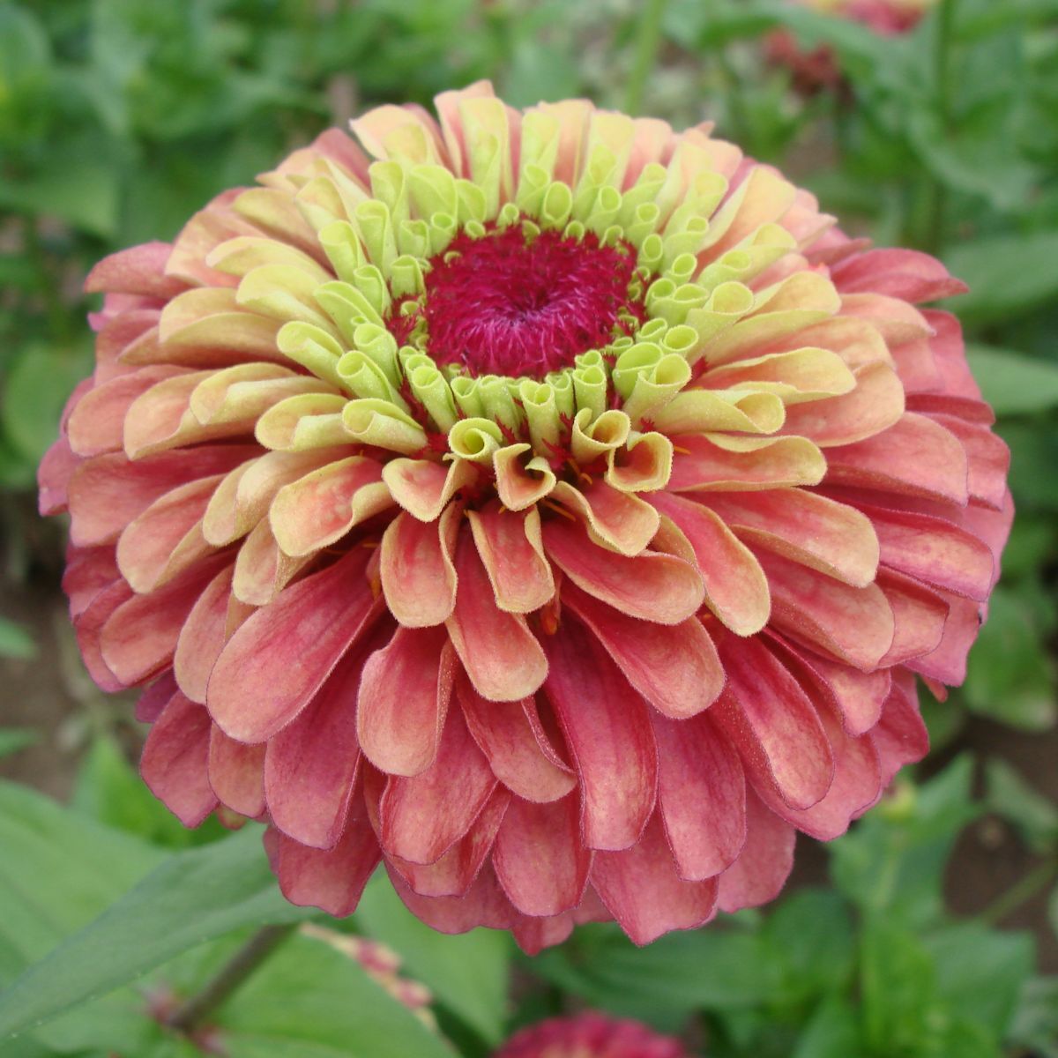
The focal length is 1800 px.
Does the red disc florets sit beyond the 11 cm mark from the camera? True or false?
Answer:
true
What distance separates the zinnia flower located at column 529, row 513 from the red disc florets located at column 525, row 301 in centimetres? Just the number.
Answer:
2.3
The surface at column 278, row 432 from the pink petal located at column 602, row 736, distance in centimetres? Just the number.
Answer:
3.5
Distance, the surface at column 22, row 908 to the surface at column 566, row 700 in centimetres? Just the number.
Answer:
8.3
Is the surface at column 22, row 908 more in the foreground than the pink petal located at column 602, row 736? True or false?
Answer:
false
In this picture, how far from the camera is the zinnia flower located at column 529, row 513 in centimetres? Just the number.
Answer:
14.2
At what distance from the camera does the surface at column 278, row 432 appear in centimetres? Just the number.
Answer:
14.4
